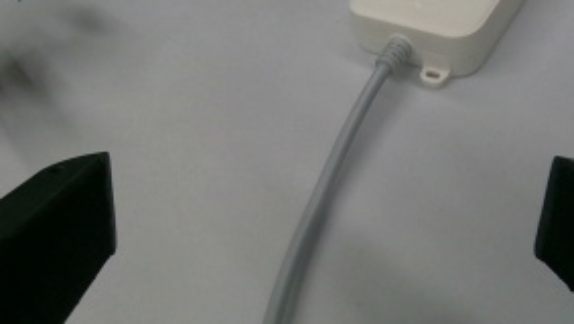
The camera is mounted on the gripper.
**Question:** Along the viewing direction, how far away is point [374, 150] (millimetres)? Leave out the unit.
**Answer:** 210

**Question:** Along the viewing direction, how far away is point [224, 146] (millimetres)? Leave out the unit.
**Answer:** 243

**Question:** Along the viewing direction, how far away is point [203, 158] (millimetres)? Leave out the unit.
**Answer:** 243

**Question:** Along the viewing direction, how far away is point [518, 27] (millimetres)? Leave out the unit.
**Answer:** 220

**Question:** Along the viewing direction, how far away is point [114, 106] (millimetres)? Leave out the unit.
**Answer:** 295

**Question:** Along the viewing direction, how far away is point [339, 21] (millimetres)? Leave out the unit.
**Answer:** 265

